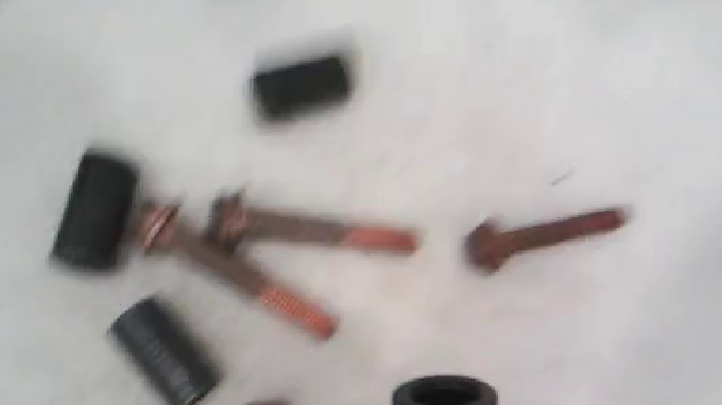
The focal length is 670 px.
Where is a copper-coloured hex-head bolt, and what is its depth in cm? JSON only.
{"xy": [165, 230], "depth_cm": 22.6}
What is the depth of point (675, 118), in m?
0.316
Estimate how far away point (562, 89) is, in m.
0.297
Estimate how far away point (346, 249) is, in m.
0.253
